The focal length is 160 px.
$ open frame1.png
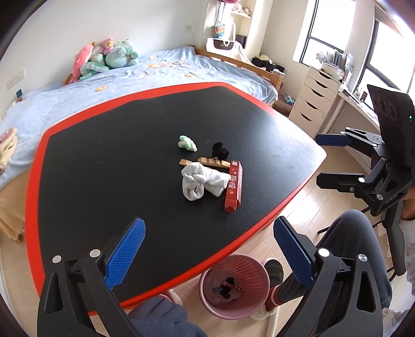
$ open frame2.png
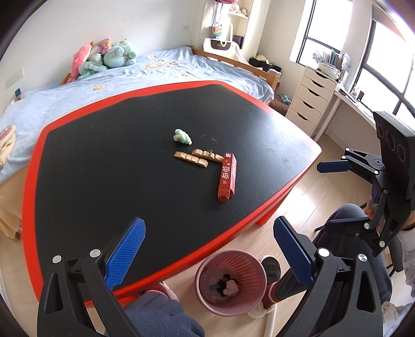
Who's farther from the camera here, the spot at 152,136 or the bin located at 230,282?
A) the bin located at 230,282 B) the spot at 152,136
A) the bin located at 230,282
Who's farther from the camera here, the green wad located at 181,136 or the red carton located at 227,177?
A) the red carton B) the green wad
B) the green wad
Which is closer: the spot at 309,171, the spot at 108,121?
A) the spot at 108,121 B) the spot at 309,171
A) the spot at 108,121
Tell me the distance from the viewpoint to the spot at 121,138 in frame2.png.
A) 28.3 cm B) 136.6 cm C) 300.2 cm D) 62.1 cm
A) 28.3 cm
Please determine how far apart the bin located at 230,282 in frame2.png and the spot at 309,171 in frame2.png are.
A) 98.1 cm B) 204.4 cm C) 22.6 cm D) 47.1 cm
A) 98.1 cm
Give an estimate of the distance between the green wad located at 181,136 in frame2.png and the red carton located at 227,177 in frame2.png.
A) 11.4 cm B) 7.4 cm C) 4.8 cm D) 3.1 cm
A) 11.4 cm
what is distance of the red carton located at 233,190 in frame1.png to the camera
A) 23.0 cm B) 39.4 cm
A) 23.0 cm
